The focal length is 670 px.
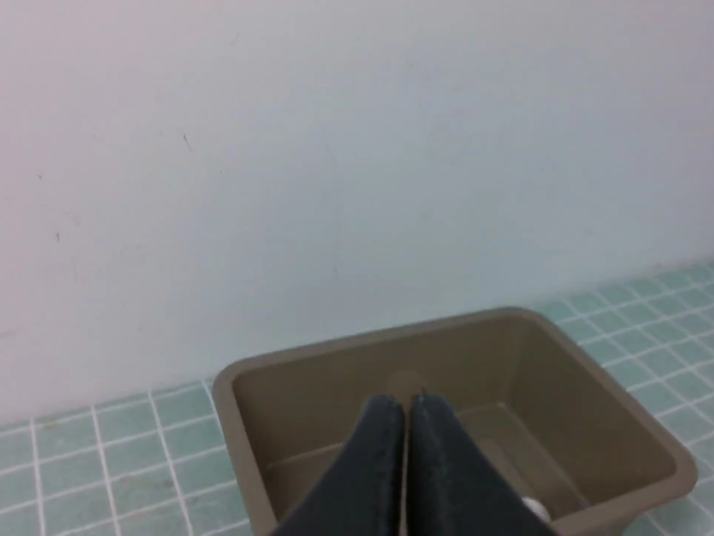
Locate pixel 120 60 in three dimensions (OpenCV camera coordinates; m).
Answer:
(-0.158, -0.139, 0.463)

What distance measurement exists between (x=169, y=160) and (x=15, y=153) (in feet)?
0.331

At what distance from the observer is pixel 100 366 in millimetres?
596

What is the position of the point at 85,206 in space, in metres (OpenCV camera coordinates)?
(-0.201, -0.046, 0.514)

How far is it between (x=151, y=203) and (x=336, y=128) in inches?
6.26

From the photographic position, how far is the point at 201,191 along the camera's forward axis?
544 millimetres

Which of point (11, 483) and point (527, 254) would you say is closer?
point (11, 483)

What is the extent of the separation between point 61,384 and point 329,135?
31.2 centimetres

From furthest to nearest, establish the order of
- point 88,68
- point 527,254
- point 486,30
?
1. point 527,254
2. point 486,30
3. point 88,68

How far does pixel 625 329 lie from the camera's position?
78.1 centimetres

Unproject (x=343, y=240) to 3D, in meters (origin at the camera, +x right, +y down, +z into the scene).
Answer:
(-0.013, -0.026, 0.626)

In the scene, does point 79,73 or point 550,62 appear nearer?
point 79,73

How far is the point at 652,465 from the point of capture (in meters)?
0.474

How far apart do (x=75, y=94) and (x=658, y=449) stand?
1.548 ft

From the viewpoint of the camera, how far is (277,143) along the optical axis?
1.789ft

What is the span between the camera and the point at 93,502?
1.683 feet

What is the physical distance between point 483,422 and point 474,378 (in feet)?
0.135

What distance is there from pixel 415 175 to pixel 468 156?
5.7 cm

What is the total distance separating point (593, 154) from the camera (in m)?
0.696

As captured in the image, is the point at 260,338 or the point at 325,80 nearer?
the point at 325,80

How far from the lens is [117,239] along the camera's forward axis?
539mm

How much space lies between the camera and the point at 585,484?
542mm

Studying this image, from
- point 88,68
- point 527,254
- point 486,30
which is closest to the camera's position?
point 88,68
